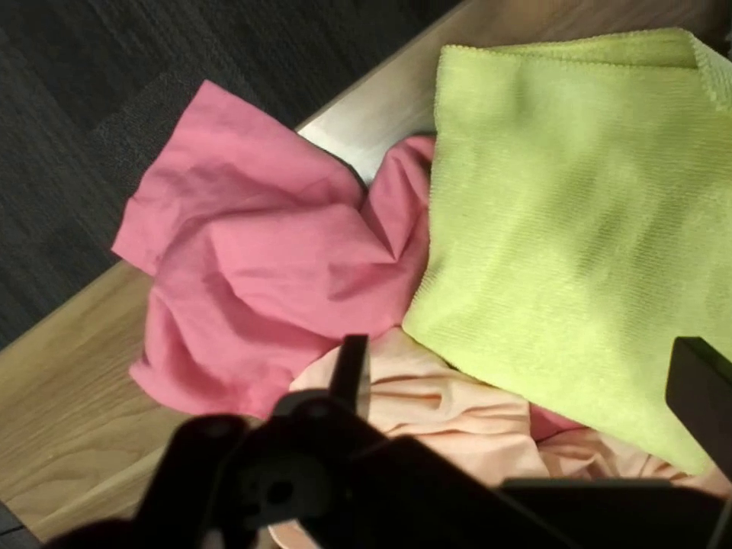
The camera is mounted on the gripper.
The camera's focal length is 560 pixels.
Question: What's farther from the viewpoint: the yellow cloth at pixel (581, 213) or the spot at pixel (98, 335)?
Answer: the spot at pixel (98, 335)

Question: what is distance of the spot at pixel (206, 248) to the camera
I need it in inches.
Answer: 10.7 inches

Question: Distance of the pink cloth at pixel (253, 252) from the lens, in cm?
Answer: 26.8 centimeters

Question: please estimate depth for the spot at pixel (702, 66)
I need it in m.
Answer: 0.200 meters

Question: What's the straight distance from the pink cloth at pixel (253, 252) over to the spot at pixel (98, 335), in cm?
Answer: 15.1 centimeters

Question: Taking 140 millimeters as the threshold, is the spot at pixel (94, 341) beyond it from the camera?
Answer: yes

